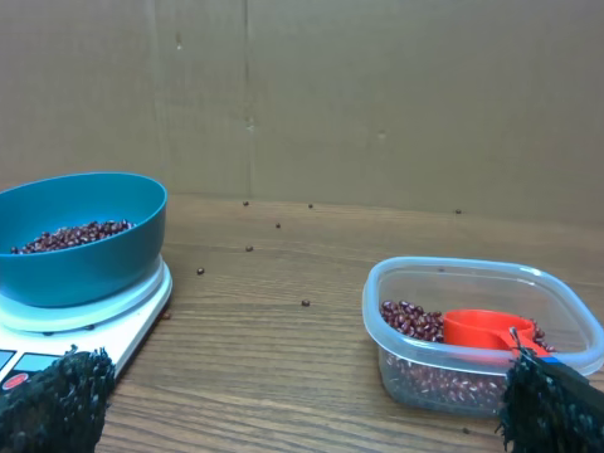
Could you say whether the white scale located at <6, 341> or the orange scoop located at <476, 327> is closer to the end effector tips? Tell me briefly.
Pretty sure it's the orange scoop.
Based on this wrist cam shot, is the blue bowl located at <66, 277> left of where the TCP is now?
yep
Teleop check — nudging the hand 30 cm forward, would it still be short of the blue bowl located at <66, 277>?
nope
